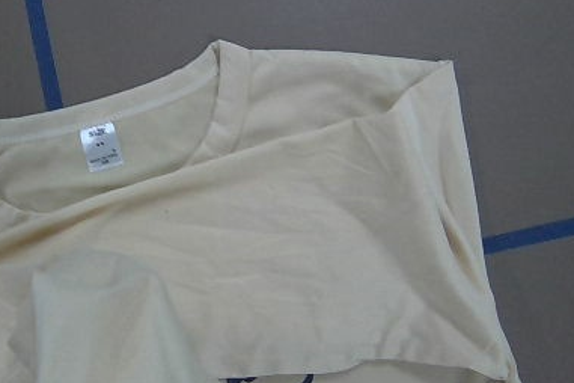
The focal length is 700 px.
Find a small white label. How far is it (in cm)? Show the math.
Pixel: (101, 148)
Opposite edges: (95, 125), (107, 167)
Apparent size = sqrt((107 - 95)**2 + (167 - 125)**2) = 44 px
Physical size ~ 2.6 cm
Distance = focal length * physical size / apparent size = 700 * 2.6 / 44 = 41.4 cm
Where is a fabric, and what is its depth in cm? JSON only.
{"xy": [293, 190], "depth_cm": 40.7}
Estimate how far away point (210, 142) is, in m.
0.415
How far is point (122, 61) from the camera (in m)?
0.419
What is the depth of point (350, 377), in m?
0.397
